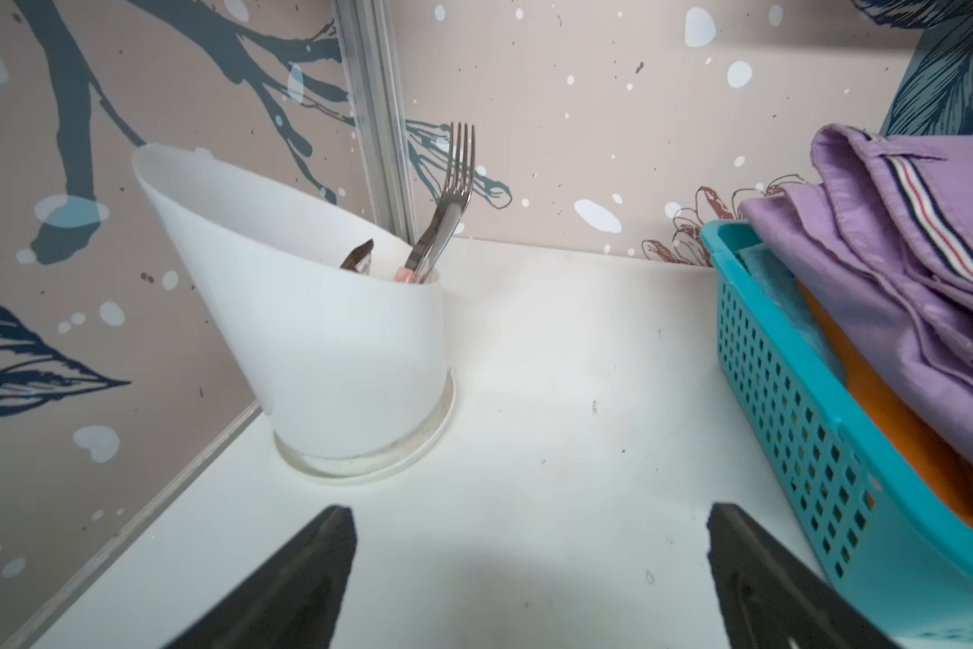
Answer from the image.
Question: Which way and how far, horizontally and vertically, to line the fingers up with the cloth at (936,336)? [millimeters]
Answer: Right 173 millimetres, up 4 millimetres.

Question: How far is the cloth at (936,336) in front of your fingers, counting only the gripper's forward direction? [millimeters]
Answer: 76 millimetres.

